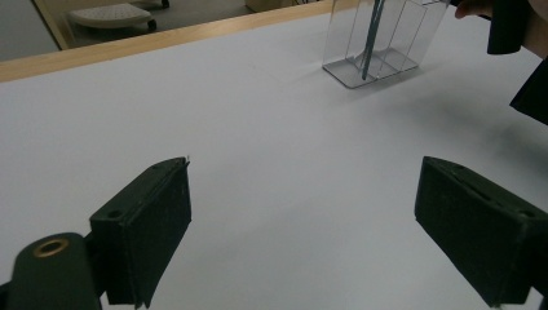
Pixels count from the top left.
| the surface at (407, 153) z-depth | 10.4 in |
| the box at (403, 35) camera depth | 12.2 in |
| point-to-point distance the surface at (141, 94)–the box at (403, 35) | 11.7 in |
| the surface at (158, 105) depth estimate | 11.6 in |
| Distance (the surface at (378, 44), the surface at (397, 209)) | 7.1 in |
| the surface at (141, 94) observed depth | 12.0 in |
